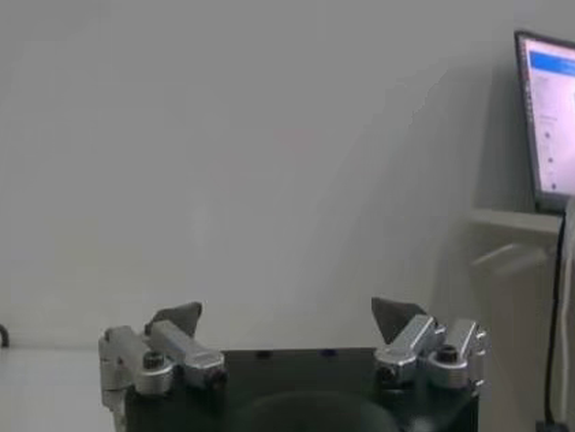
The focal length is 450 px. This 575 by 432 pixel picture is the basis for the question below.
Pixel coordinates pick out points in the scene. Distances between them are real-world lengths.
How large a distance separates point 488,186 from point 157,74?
1.613 feet

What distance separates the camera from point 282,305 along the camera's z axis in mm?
609

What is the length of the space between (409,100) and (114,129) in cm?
39.6

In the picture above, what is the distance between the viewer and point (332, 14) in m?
0.60

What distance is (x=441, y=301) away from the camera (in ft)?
2.18

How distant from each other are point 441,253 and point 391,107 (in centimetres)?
22.3

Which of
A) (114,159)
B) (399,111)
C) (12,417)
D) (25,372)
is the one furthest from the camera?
(399,111)

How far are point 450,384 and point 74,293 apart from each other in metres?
0.51

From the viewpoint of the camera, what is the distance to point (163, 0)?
1.768 ft

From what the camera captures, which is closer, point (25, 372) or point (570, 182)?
point (25, 372)

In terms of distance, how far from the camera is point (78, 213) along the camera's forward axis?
537 mm

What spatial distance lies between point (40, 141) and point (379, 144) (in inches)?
16.97

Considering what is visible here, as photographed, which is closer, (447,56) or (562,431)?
(562,431)

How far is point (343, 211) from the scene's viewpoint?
24.43 inches

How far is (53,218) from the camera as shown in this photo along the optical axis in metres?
0.53

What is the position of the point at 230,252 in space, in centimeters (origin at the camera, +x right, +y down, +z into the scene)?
(-7.5, 4.7, 58.7)

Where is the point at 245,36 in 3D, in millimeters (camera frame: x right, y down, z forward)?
(-54, -228, 568)

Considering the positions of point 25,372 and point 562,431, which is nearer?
point 562,431

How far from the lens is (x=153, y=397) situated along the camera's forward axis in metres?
0.14

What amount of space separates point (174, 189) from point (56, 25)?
0.23 m

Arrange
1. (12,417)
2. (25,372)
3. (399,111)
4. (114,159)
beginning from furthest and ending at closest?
(399,111), (114,159), (25,372), (12,417)

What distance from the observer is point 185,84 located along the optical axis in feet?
1.82

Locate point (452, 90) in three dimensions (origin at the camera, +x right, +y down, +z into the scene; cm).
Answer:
(23.7, -18.0, 65.0)
